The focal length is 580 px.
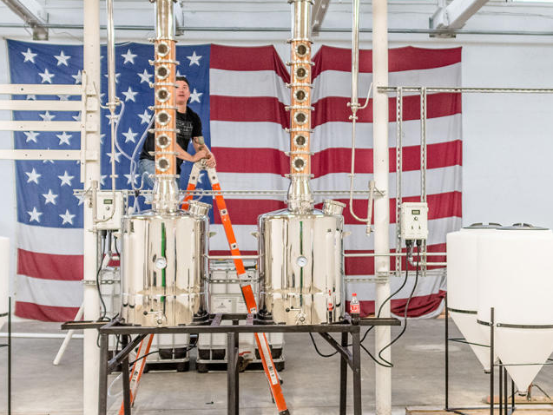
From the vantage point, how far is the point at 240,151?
6.81 meters

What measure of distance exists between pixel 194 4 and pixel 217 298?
4.34 meters

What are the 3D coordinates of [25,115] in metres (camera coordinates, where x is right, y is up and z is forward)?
(-2.91, 1.06, 6.59)

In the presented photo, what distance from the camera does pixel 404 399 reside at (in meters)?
4.11

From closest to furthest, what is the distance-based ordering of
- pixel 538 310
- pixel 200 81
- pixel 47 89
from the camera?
pixel 538 310, pixel 47 89, pixel 200 81

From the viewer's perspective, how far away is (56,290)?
6733mm

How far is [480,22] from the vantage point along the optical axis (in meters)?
7.68

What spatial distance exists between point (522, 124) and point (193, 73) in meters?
4.35

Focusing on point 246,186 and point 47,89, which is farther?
point 246,186

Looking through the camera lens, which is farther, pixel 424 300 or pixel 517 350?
pixel 424 300

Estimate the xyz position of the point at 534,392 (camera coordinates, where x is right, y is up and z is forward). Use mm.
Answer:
(1857, -1336, 4231)

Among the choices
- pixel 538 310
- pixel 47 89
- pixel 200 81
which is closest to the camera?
pixel 538 310

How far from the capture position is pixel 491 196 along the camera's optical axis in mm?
7643

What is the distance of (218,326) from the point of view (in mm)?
2914

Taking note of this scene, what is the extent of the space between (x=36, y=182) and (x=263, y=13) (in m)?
3.57

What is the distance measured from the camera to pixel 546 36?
25.4 ft

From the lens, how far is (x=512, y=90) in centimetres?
383

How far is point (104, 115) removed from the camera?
6.40m

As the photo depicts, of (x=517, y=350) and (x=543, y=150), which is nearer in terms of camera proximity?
(x=517, y=350)

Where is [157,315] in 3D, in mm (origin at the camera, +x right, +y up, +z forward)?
(-606, -550, 2918)

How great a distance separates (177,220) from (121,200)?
0.66 metres

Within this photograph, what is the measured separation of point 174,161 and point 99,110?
0.77 m

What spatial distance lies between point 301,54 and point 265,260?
1176 millimetres
